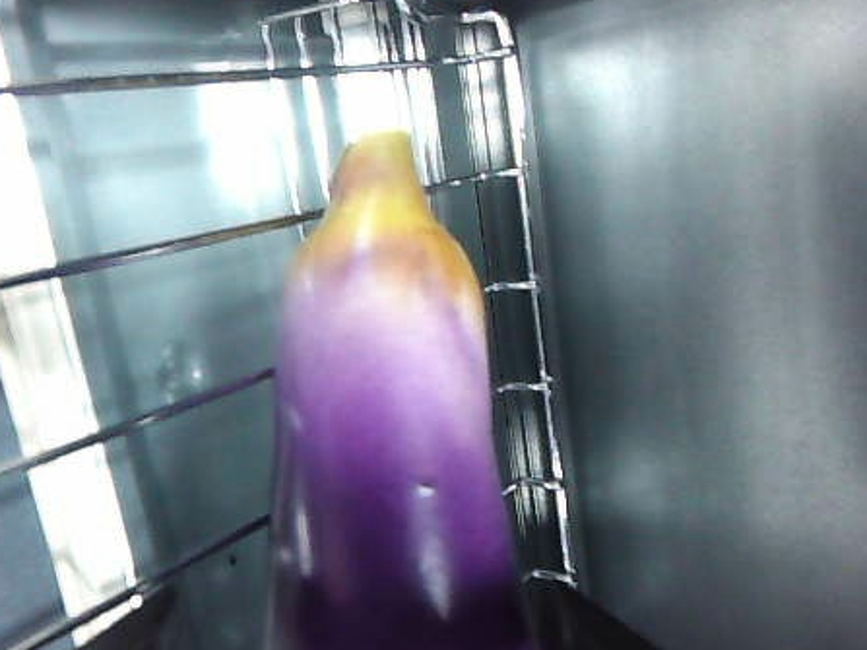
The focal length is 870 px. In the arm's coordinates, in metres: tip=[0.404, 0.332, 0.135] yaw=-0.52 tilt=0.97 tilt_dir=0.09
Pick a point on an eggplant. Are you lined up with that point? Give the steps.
Eggplant: at (385, 524)
Spot straight below the gripper: (367, 613)
Offset right in the picture ~ -0.013 m, after correcting for the viewing angle (in raw pixels, the point is right of the landing spot)
Offset up in the picture ~ 0.012 m
Picture right, in the arm's axes = (cos(yaw), sin(yaw)) = (cos(-0.52), sin(-0.52)) = (0.868, -0.497)
Picture up, in the arm's axes = (-sin(yaw), cos(yaw)) = (0.497, 0.868)
Move = offset right * picture right + offset up * picture up = -0.013 * (0.868, -0.497) + 0.012 * (0.497, 0.868) = (-0.005, 0.017) m
Target = tip + move = (0.404, 0.332) + (-0.005, 0.017) = (0.399, 0.349) m
Length of the move = sqrt((-0.005)**2 + 0.017**2) = 0.018 m
Lined up (within 0.02 m)? 0.018 < 0.02, so yes
